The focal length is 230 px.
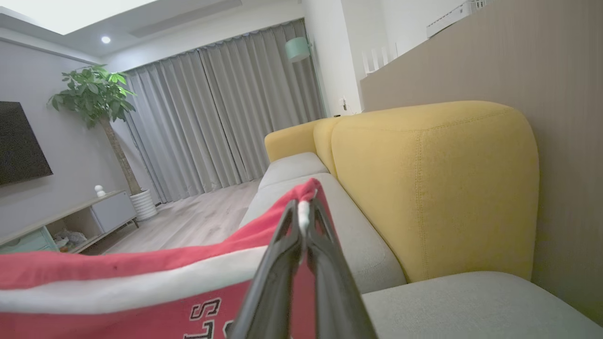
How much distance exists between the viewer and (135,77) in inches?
126.84

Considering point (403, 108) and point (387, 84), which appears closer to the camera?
point (403, 108)

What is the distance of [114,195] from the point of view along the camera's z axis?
8.044 feet

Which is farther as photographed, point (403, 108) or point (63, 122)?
point (63, 122)

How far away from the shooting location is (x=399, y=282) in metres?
0.60

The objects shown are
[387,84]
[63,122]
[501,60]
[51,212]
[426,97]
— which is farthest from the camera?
[63,122]

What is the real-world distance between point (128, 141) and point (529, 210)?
163.95 inches

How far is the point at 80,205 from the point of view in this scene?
83.40 inches

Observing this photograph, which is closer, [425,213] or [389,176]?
[425,213]

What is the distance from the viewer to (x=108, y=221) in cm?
230.1

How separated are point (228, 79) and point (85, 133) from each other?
1.87m

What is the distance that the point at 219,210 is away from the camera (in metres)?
2.59

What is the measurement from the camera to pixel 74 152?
8.089 ft

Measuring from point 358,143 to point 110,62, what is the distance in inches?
159.10

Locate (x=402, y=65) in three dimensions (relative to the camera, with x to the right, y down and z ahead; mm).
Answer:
(445, -547, 1017)

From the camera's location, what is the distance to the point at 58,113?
2.38 meters

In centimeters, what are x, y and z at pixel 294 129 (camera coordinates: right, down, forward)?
(-8.7, -70.2, 274.9)

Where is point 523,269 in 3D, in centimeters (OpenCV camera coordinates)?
(53.5, 19.6, 54.2)

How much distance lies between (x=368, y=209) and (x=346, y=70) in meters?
1.40

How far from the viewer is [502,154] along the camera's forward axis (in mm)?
465

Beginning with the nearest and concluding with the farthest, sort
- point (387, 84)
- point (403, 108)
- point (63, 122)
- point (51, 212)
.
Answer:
point (403, 108)
point (387, 84)
point (51, 212)
point (63, 122)

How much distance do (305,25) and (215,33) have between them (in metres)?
1.24

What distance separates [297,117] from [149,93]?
214.8 centimetres
